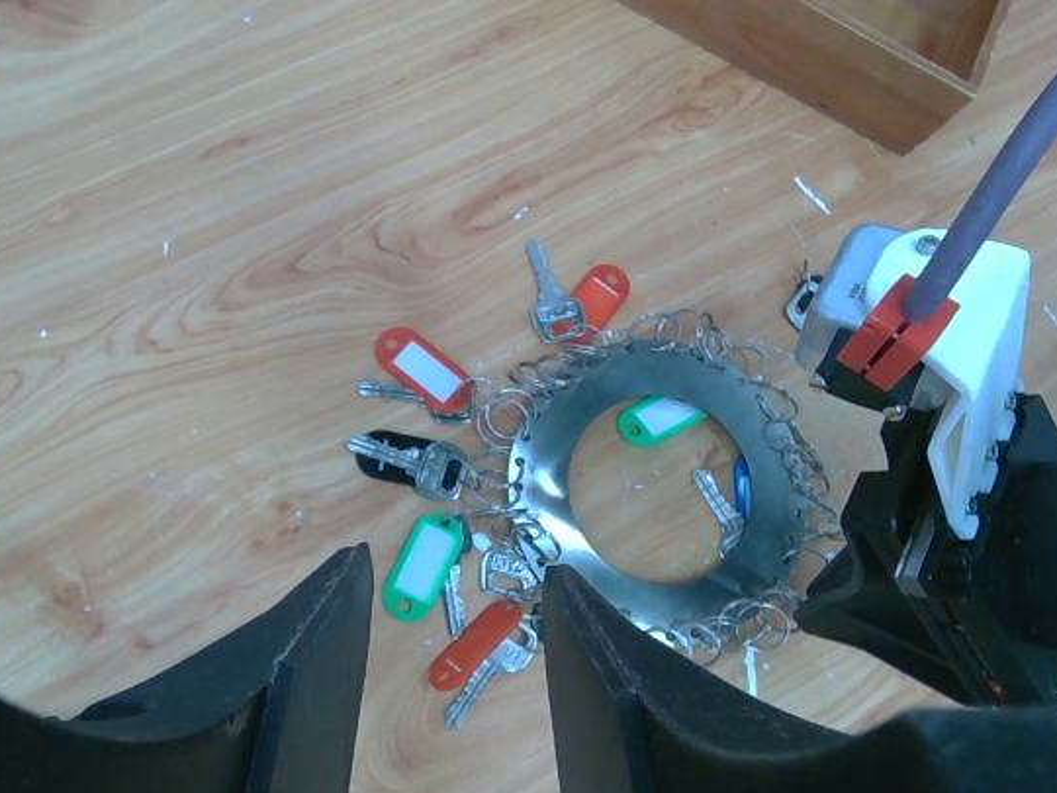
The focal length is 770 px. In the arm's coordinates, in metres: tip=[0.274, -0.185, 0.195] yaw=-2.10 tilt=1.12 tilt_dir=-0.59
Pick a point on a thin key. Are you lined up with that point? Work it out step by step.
Thin key: at (729, 519)
Where the gripper would land if lowered straight down: (406, 621)
Error right in the picture: about 0.145 m
Error up in the picture: about 0.050 m
Picture right, in the arm's axes = (cos(yaw), sin(yaw)) = (cos(-2.10), sin(-2.10)) = (-0.505, -0.863)
Picture up, in the arm's axes = (-sin(yaw), cos(yaw)) = (0.863, -0.505)
Move = error right * picture right + error up * picture up = 0.145 * (-0.505, -0.863) + 0.050 * (0.863, -0.505) = (-0.030, -0.150) m
New position = tip + move = (0.274, -0.185) + (-0.030, -0.150) = (0.244, -0.335) m
Length of the move = sqrt((-0.030)^2 + (-0.150)^2) = 0.153 m
Lined up (within 0.02 m)? 0.153 >= 0.02, so no
